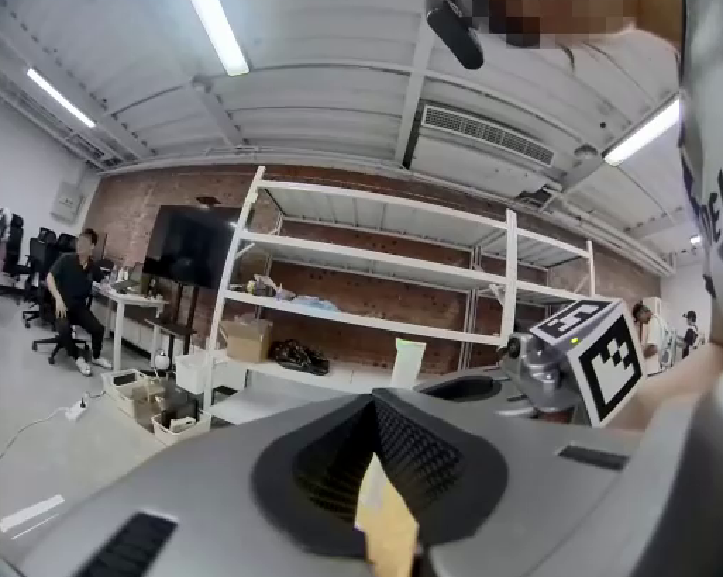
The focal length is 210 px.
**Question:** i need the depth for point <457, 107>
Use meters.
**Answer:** Maybe 1.376 meters.

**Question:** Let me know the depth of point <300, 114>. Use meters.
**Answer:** Approximately 1.711 meters.

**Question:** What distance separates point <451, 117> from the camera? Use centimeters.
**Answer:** 129.9 centimeters.

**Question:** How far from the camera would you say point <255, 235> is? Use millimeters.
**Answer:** Approximately 1306 millimeters.

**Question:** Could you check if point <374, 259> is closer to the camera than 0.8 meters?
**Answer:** no

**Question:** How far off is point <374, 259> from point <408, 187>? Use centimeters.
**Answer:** Roughly 116.6 centimeters in a straight line.

